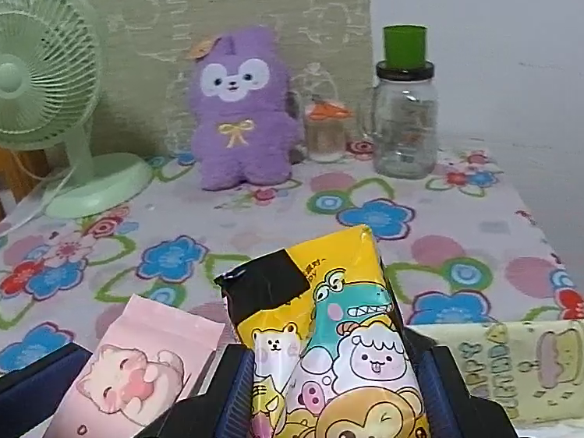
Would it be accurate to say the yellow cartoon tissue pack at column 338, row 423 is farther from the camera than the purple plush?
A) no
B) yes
A
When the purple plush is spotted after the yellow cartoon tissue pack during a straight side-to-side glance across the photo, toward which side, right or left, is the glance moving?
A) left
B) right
A
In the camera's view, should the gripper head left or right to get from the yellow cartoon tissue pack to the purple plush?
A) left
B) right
A
